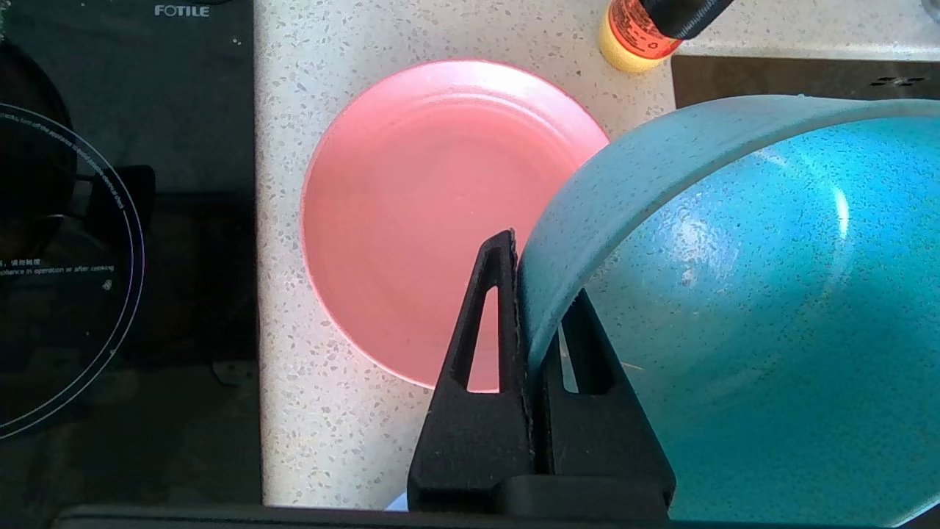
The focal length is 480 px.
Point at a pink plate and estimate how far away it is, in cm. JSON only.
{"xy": [449, 155], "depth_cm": 31.4}
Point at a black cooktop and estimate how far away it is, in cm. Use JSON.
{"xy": [128, 318], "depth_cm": 27.4}
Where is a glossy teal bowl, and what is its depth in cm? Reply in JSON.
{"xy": [742, 226], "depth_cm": 15.0}
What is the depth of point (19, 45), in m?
0.28
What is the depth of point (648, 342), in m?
0.17
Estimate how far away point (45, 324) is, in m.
0.27
